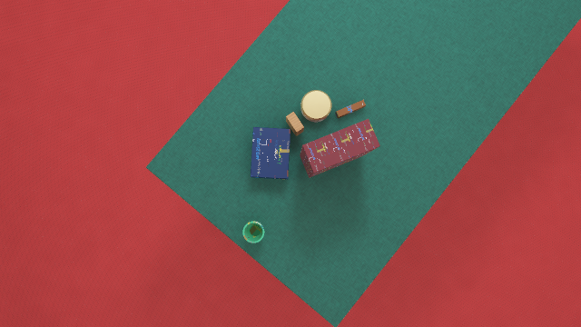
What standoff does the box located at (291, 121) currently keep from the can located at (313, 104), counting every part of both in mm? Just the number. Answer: 25
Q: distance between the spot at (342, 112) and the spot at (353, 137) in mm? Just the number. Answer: 225
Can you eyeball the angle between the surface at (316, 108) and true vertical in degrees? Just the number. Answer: 90
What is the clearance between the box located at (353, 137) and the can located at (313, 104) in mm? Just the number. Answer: 67
